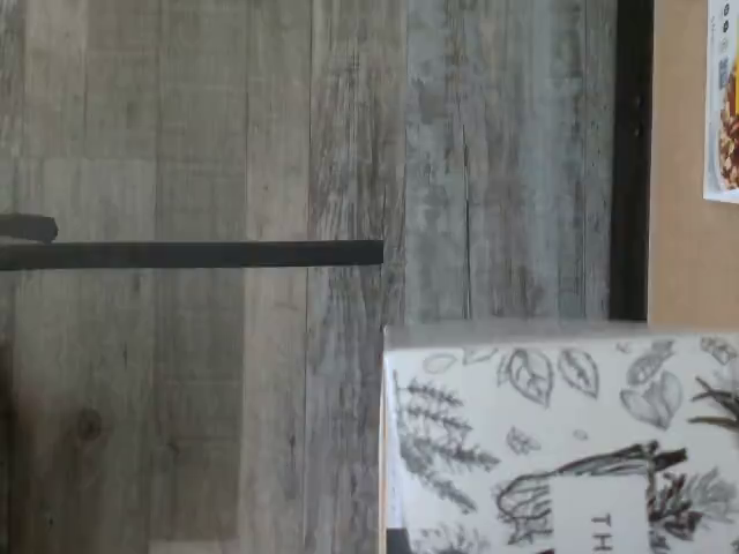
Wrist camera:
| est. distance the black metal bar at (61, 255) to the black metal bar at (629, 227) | 41 centimeters. |
